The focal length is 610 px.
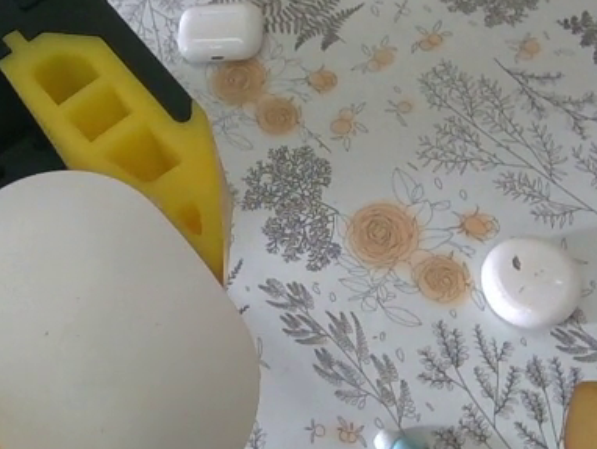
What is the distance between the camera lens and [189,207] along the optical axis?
0.370 ft

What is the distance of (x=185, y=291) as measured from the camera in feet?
0.314

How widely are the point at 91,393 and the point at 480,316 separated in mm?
279

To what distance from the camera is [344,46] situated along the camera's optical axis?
1.369ft

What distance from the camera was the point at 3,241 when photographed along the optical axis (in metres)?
0.095

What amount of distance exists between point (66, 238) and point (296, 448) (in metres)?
0.254

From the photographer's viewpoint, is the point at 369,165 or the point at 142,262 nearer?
the point at 142,262

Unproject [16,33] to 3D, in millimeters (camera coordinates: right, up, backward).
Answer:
(-56, 38, -116)

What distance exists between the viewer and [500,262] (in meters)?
0.328

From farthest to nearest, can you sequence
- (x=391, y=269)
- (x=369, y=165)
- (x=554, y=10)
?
(x=554, y=10) → (x=369, y=165) → (x=391, y=269)

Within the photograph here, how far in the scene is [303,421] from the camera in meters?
0.325

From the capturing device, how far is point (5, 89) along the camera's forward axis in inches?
5.56

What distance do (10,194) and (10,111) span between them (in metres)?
0.060

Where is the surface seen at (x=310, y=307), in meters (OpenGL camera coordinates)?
(0.006, -0.046, -0.349)

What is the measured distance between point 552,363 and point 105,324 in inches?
11.29

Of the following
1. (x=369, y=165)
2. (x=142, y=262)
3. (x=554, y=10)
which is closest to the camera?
(x=142, y=262)

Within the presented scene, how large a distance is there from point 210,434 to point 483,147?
1.042 feet

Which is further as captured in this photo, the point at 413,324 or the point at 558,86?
the point at 558,86

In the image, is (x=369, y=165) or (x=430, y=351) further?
(x=369, y=165)

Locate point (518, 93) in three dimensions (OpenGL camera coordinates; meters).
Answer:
(0.139, 0.083, -0.389)

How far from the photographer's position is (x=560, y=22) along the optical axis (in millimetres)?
407

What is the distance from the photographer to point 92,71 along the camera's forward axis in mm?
118

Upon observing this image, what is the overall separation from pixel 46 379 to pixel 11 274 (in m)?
0.017
